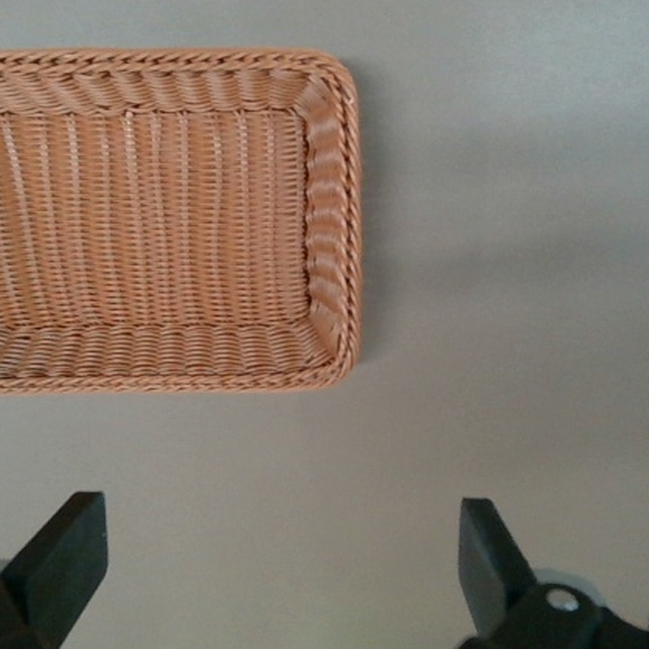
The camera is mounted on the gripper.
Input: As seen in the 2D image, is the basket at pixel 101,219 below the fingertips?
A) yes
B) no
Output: B
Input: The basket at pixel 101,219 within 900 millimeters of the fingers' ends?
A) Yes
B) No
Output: A
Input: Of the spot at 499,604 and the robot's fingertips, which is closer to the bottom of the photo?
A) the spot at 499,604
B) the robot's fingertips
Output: A
